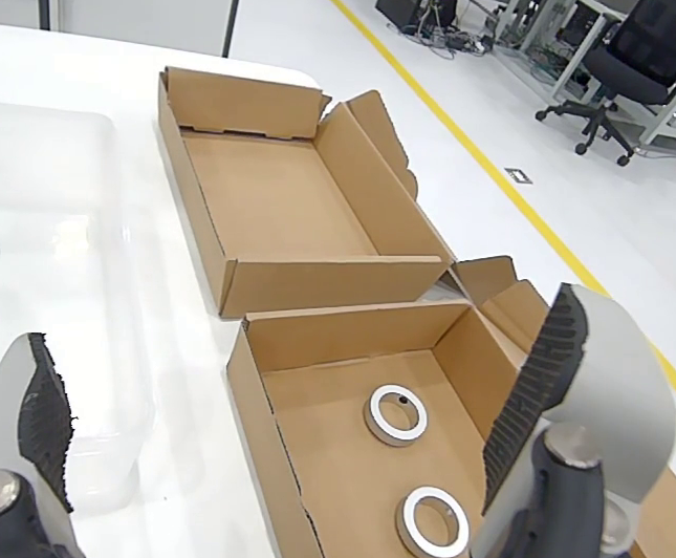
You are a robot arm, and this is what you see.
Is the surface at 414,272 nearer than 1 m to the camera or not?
yes
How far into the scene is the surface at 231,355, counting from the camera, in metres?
0.372
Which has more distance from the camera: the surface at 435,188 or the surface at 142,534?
surface at 435,188
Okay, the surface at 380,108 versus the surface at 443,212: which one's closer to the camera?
surface at 380,108
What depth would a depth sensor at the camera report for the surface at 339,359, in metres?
0.431
